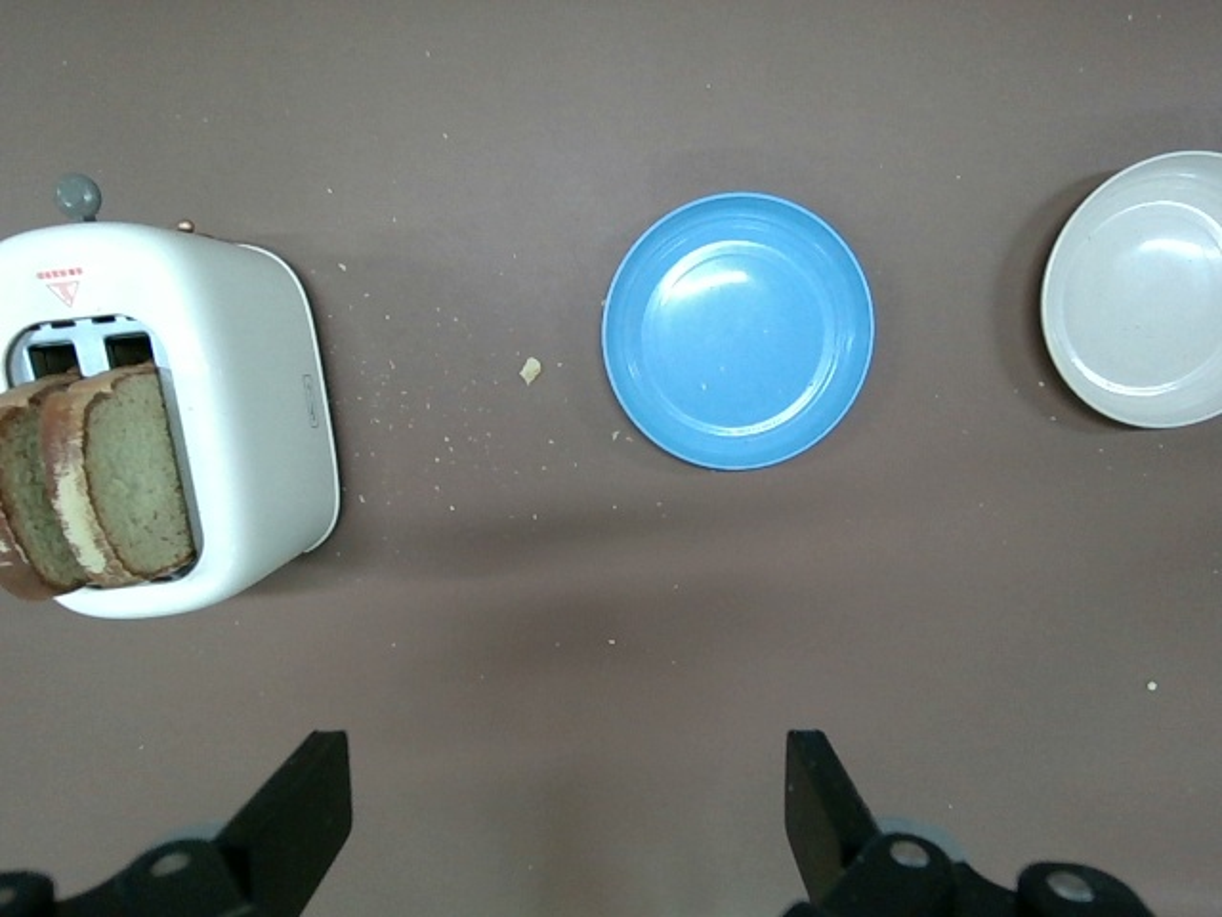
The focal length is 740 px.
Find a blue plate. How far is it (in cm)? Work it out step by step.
Location: (739, 314)
Edge pixels: (738, 193), (738, 469)
Span in the image = 469 - 193 = 276 px
True span ≈ 19.9 cm
Depth = focal length · true span / span in the image = 740 · 19.9 / 276 = 53.4 cm
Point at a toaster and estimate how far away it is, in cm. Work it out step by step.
Location: (100, 297)
Edge pixels: (128, 225), (211, 604)
Span in the image = √((211 - 128)² + (604 - 225)²) = 388 px
True span ≈ 21.4 cm
Depth = focal length · true span / span in the image = 740 · 21.4 / 388 = 40.8 cm
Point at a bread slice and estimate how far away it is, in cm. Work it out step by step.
Location: (107, 447)
Edge pixels: (91, 377), (135, 581)
Span in the image = √((135 - 91)² + (581 - 377)²) = 209 px
True span ≈ 10.2 cm
Depth = focal length · true span / span in the image = 740 · 10.2 / 209 = 36.1 cm
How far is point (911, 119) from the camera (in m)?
0.537
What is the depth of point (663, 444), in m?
0.555
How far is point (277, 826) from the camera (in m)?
0.118
